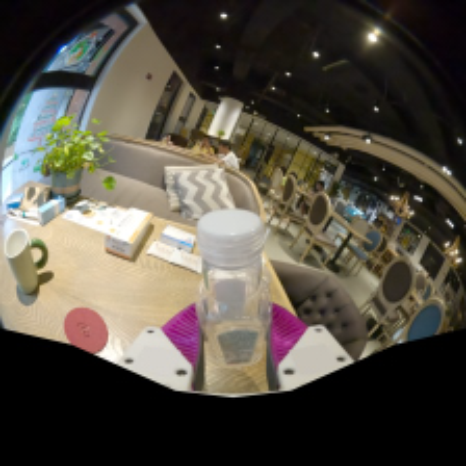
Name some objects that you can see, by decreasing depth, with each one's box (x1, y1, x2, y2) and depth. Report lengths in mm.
round back chair: [352, 218, 368, 235]; 3116 mm
round back chair: [362, 229, 383, 254]; 2652 mm
round back chair: [306, 191, 333, 233]; 2210 mm
chevron pillow: [164, 164, 218, 212]; 1277 mm
gray sofa: [81, 135, 264, 225]; 1276 mm
chevron pillow: [175, 169, 235, 221]; 1195 mm
gray tufted armchair: [273, 260, 368, 360]; 784 mm
tissue box: [160, 225, 196, 252]; 487 mm
tissue box: [104, 208, 152, 260]; 391 mm

